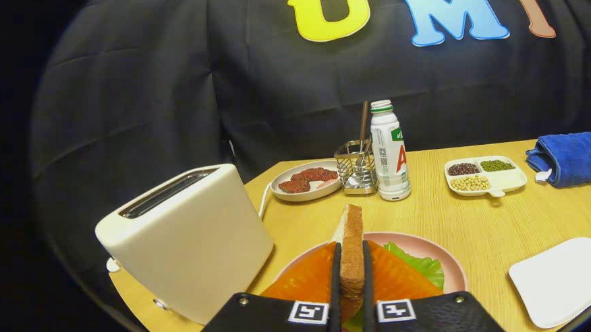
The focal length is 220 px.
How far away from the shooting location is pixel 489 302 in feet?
0.36

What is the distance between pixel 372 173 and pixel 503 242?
0.29m

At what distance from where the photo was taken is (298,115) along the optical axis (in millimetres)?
808

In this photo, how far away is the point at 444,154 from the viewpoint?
0.50 metres

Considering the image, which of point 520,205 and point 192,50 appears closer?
point 520,205

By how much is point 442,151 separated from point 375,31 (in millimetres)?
511

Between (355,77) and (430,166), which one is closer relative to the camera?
(430,166)

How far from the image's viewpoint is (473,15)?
368 mm

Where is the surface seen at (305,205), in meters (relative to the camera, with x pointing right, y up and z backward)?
(0.018, -0.096, -0.470)

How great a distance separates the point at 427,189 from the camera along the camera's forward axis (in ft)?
1.23

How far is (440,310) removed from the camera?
0.05m

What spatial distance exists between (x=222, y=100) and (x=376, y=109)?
0.83 meters

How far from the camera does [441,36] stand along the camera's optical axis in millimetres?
471

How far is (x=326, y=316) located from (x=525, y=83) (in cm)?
87.2

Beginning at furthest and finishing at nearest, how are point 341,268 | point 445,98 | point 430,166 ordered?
point 445,98 > point 430,166 > point 341,268

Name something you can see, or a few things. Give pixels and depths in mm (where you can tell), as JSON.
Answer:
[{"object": "pink plate", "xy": [449, 266], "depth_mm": 171}, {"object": "emptied white tray", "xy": [563, 279]}, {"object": "toaster", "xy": [185, 236], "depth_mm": 193}]

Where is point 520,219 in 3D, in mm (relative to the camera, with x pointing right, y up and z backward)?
(312, -100, -183)

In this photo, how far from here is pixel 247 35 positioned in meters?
0.79
